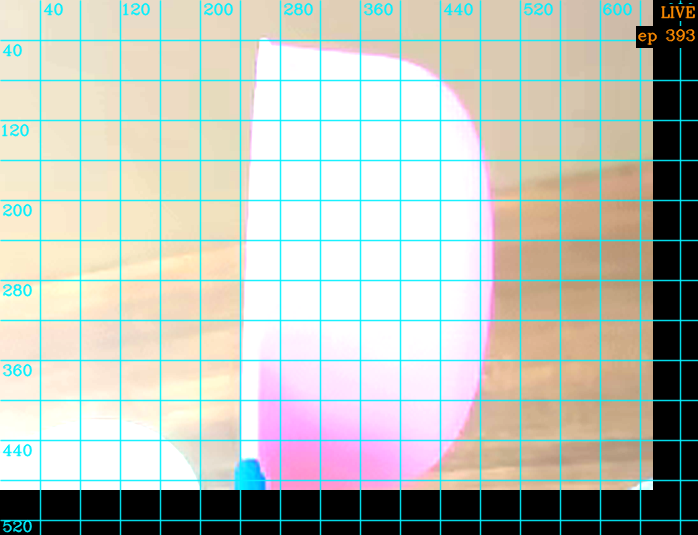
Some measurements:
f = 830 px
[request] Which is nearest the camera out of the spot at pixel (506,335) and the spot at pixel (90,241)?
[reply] spot at pixel (506,335)
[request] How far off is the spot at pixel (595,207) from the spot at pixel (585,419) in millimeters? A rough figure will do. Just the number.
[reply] 173
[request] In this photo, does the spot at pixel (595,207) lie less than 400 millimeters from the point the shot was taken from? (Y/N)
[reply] N
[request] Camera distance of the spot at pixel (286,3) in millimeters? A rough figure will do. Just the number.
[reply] 537
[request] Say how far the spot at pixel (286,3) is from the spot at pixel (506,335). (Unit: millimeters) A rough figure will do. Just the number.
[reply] 250
